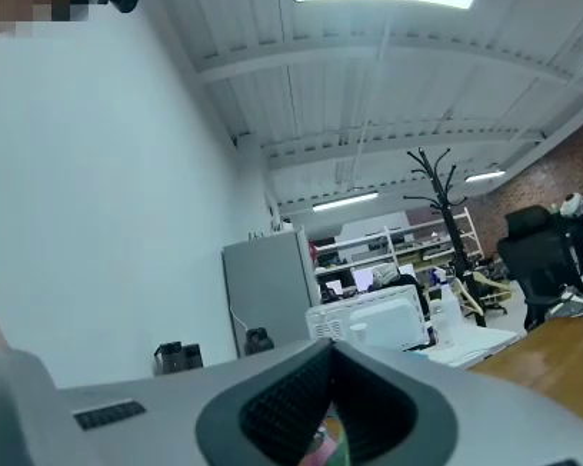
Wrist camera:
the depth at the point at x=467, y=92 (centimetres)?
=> I'd estimate 170.3 centimetres.
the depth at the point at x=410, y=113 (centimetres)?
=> I'd estimate 211.8 centimetres.
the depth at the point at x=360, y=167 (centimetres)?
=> I'd estimate 323.1 centimetres.
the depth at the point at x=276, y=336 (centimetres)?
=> I'd estimate 116.7 centimetres.
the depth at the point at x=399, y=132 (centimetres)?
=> I'd estimate 245.9 centimetres.
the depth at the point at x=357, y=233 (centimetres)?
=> I'd estimate 372.2 centimetres.
